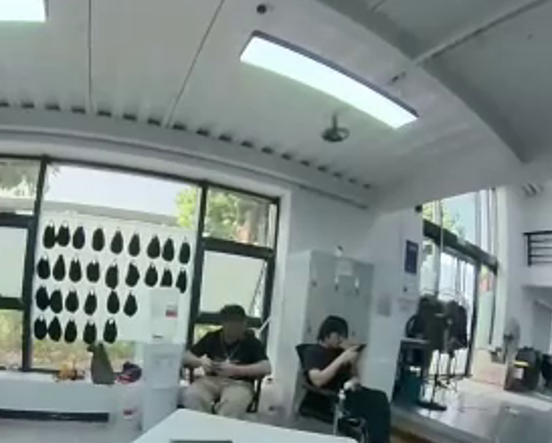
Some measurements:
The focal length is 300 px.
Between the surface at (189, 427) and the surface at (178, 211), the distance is 9.0 feet.
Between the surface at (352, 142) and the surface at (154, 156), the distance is 6.4 feet.
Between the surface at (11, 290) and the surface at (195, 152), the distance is 7.5 feet.
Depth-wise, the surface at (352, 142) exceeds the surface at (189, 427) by 7.9 feet.
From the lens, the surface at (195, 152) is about 10.1 feet away.
